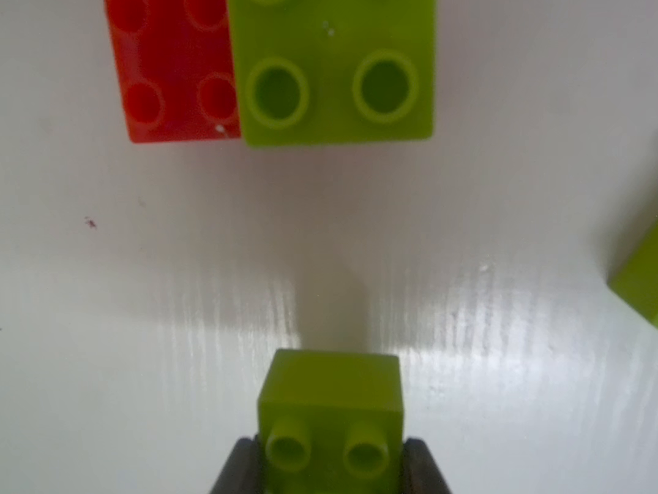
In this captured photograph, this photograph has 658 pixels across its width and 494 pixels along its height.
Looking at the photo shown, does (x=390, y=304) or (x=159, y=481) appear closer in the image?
(x=390, y=304)

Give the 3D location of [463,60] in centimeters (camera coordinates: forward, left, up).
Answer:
(9.2, -3.1, 4.0)

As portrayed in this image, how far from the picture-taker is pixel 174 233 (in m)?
0.116

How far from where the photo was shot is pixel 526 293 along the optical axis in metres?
0.111

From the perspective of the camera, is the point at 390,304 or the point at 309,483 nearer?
the point at 309,483

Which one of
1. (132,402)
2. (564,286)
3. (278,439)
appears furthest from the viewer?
(132,402)

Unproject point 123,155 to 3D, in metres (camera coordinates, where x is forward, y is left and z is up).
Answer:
(0.109, 0.055, 0.023)

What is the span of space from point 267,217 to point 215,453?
0.081 meters

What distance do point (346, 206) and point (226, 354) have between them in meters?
0.058

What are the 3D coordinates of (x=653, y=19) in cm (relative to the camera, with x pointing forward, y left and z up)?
(8.5, -6.9, 4.5)

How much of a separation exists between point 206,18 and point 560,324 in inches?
4.44

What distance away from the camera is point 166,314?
0.409 feet

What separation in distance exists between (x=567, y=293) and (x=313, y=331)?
0.230 feet

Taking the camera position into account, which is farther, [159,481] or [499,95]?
[159,481]

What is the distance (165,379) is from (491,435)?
103mm

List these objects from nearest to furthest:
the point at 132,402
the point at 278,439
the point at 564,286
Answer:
the point at 278,439
the point at 564,286
the point at 132,402

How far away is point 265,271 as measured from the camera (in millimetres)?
117

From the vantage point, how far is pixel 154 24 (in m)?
0.083

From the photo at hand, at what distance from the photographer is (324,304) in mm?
118

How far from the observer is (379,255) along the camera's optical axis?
11.2cm

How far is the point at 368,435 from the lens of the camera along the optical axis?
3.34 inches

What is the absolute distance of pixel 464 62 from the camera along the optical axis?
0.304 feet

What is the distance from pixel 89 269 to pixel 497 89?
12.1cm
